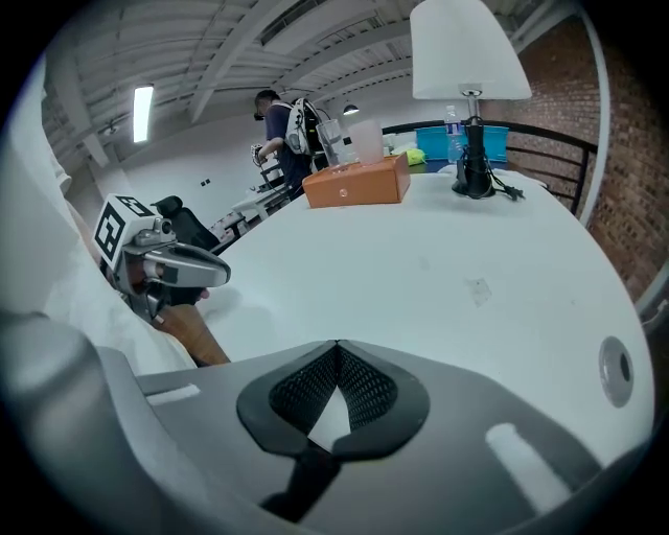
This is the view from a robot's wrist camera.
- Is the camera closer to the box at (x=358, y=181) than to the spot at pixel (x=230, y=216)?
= yes
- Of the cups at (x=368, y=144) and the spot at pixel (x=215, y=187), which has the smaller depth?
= cups at (x=368, y=144)
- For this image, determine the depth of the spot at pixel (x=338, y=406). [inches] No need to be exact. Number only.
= 3
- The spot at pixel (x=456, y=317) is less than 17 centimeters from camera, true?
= yes
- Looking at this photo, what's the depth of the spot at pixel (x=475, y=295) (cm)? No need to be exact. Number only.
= 12
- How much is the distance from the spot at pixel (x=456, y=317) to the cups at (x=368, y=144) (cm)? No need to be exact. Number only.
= 37
